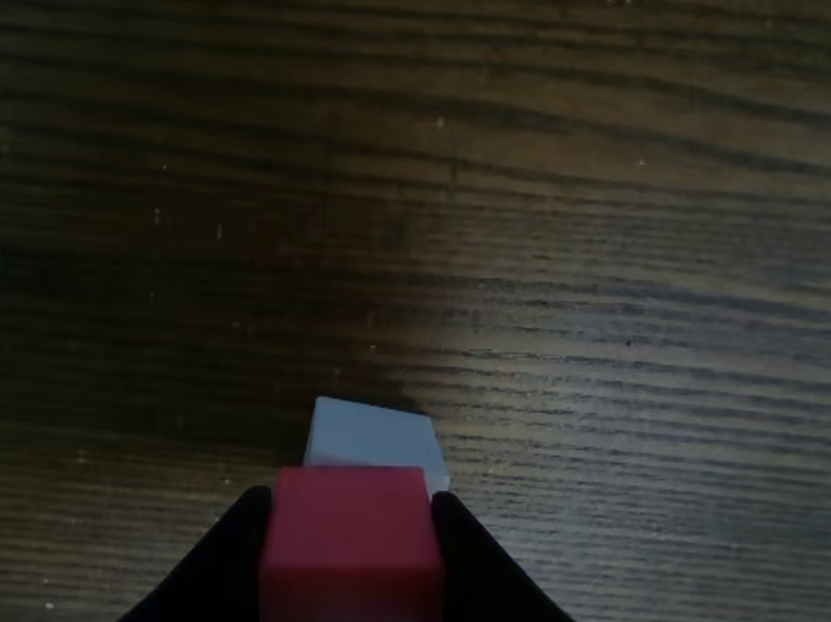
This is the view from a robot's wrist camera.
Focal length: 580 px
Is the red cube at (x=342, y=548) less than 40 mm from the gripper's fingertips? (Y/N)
Y
